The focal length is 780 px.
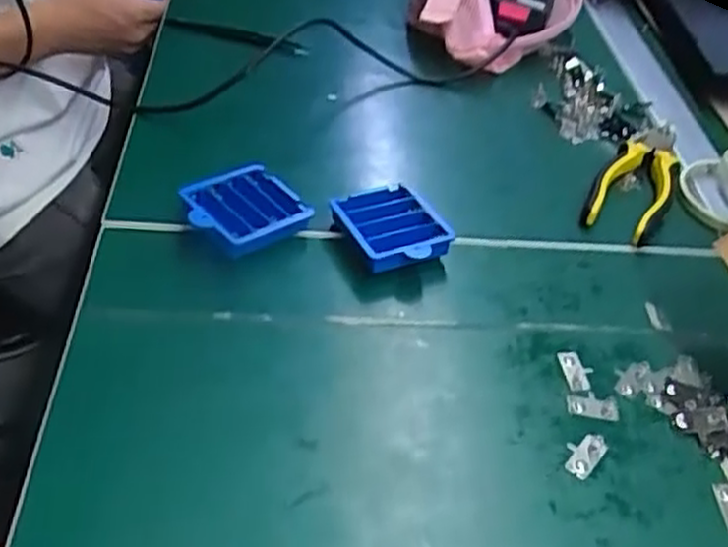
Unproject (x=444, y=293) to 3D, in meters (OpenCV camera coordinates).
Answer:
(0.053, 0.013, 0.513)

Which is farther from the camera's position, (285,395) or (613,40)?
(613,40)

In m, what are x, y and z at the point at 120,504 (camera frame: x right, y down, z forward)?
(-0.119, 0.113, 0.381)

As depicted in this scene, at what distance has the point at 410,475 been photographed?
0.40m

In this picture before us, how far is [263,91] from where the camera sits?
1.978 ft

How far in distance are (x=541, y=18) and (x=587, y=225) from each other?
27.6 centimetres

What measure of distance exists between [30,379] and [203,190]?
3.407ft

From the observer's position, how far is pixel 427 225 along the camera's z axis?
51.5cm

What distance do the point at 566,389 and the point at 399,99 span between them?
0.33m

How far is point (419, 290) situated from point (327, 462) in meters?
0.15

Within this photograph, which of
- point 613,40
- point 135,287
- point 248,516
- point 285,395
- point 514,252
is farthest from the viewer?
point 613,40

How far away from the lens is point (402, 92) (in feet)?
2.26

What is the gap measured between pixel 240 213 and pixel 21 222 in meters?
0.38

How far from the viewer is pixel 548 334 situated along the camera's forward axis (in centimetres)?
48.8

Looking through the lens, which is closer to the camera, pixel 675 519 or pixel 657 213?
pixel 675 519

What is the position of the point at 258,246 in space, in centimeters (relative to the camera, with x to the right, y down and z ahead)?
(-6.8, -1.8, 50.3)

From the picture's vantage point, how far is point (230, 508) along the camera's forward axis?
0.38 metres

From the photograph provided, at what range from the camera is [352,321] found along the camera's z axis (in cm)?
47.9

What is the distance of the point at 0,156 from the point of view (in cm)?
77.8

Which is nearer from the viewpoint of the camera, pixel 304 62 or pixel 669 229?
pixel 669 229

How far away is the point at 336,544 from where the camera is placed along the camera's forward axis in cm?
37.1

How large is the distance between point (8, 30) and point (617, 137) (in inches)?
21.44

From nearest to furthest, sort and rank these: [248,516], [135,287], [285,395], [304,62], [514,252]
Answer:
[248,516], [285,395], [135,287], [514,252], [304,62]
